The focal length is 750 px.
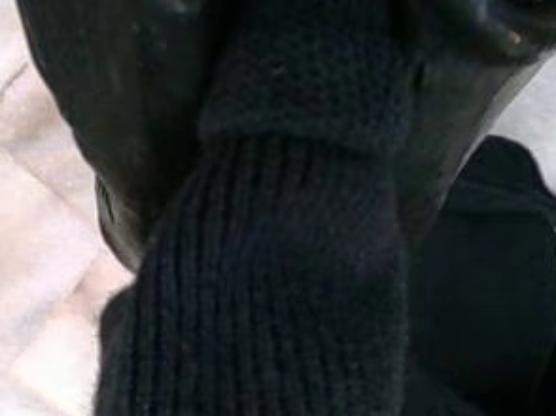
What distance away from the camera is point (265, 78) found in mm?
61

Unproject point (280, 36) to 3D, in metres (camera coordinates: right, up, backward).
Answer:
(0.000, 0.013, -0.062)

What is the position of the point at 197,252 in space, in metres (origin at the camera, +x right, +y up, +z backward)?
(-0.006, -0.003, -0.058)

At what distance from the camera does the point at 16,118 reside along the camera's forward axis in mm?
860

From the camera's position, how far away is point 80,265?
2.928 ft

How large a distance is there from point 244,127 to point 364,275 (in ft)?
0.049

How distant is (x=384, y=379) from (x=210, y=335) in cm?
1.4

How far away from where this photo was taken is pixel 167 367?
0.056 meters

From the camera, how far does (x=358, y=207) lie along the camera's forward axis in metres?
0.061

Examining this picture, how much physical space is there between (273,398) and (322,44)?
1.09 inches

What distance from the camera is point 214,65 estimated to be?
0.065 m

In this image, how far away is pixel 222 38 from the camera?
65mm

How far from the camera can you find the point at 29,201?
2.887ft

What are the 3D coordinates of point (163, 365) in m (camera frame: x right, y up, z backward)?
(-0.009, -0.012, -0.056)

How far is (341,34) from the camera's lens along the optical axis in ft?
0.204
